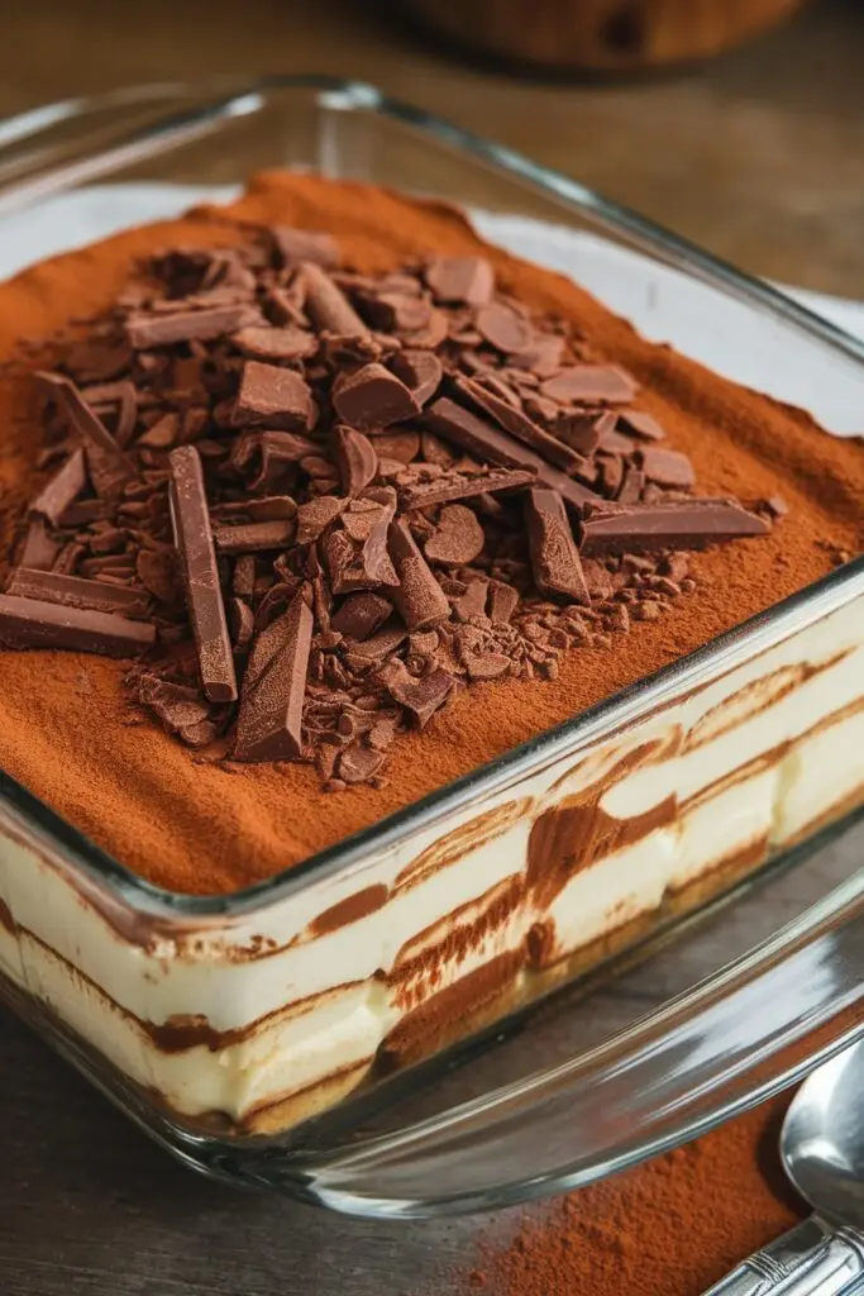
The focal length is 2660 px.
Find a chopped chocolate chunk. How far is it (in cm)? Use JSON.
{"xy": [200, 576], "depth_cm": 47.5}
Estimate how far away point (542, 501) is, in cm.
49.2
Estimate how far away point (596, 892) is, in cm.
48.9
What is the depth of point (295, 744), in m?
0.451
